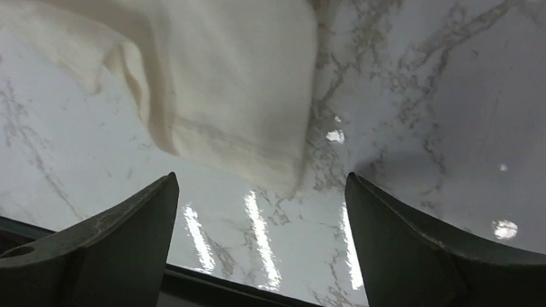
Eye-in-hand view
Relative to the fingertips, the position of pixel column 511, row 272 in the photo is lower.
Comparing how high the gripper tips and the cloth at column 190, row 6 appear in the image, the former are lower.
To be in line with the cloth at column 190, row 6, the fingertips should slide 3.0 cm to the left.
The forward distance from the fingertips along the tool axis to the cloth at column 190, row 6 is 5.7 cm.
